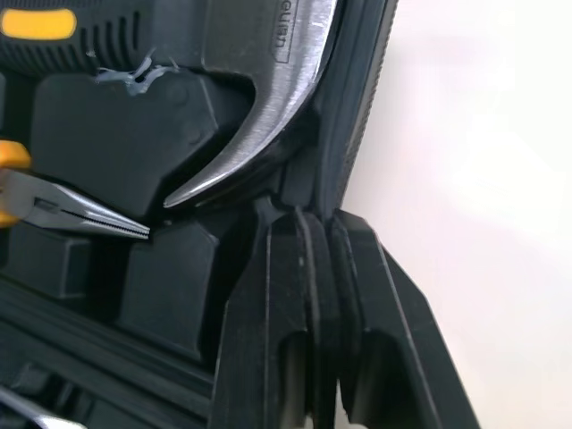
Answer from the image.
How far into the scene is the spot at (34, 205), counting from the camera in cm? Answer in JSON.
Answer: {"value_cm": 11.9}
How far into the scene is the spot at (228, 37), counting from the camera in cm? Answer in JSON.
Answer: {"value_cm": 9.8}
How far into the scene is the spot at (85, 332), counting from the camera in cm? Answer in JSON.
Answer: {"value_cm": 10.2}
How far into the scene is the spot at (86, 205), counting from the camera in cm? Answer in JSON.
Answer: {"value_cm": 10.9}
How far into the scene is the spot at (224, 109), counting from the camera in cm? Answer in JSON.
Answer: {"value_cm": 9.9}
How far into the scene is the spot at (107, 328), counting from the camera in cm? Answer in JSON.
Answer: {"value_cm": 10.0}
